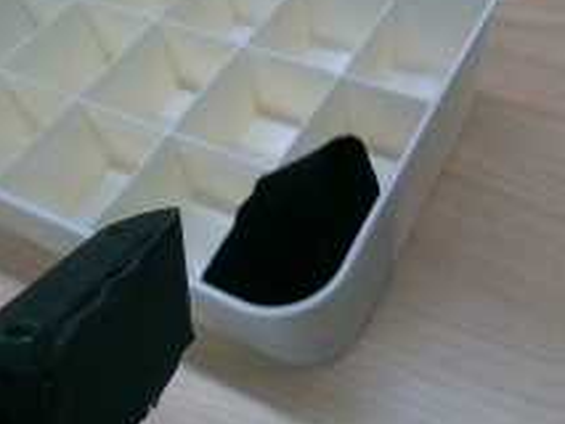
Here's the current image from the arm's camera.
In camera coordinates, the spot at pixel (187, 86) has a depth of 0.358m.
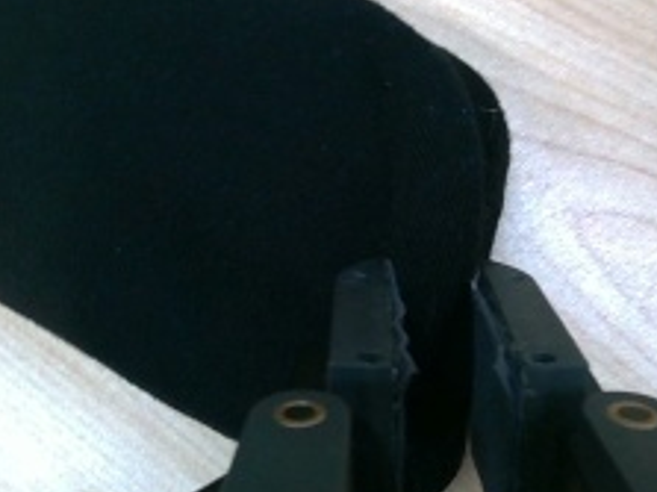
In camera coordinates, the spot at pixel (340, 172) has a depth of 0.109m.
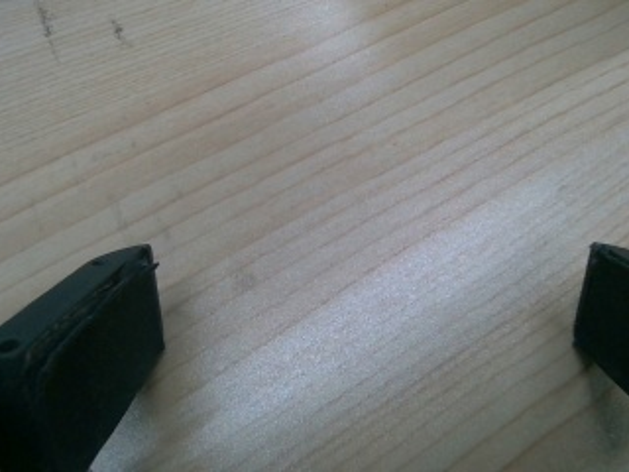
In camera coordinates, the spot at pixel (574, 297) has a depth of 0.098m.
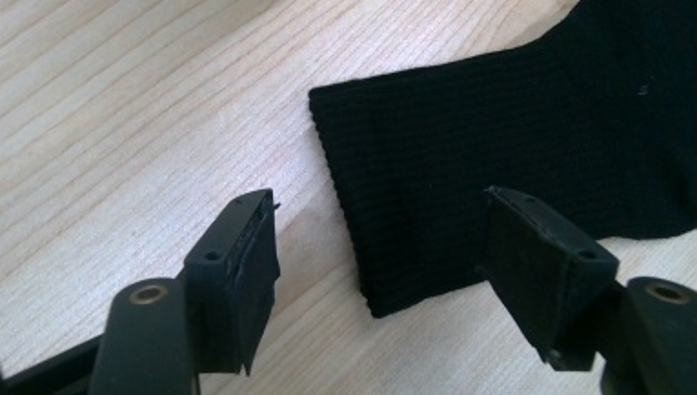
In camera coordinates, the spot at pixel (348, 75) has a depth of 0.146m.
